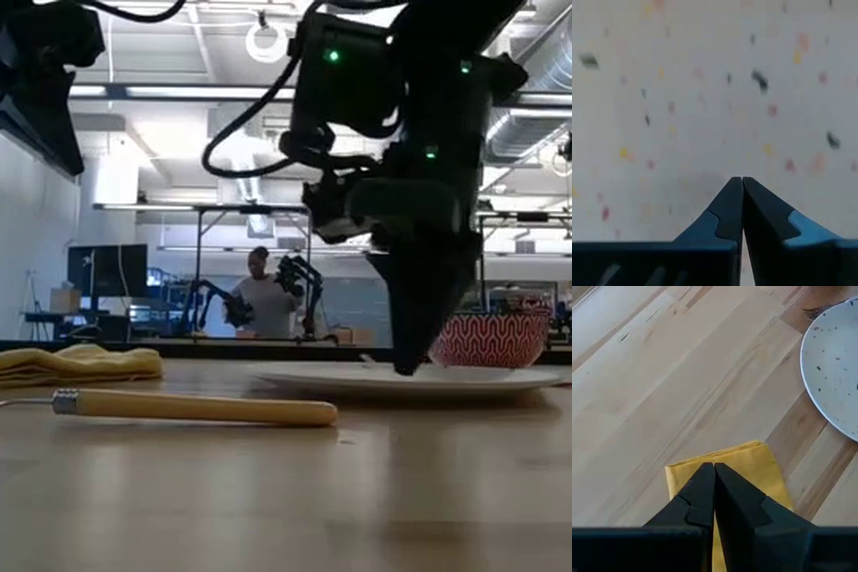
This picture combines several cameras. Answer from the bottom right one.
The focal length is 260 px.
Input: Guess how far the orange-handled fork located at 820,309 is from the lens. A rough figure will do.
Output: Estimated at 358 millimeters.
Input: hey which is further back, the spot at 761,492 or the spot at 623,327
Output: The spot at 623,327 is further.
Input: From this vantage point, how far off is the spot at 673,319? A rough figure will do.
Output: Close to 327 millimeters.
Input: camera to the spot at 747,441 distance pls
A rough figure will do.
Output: Its depth is about 293 millimeters.
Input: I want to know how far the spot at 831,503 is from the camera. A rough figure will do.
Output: It's 285 millimeters away.
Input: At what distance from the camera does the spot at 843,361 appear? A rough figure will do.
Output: It's about 335 millimeters away.
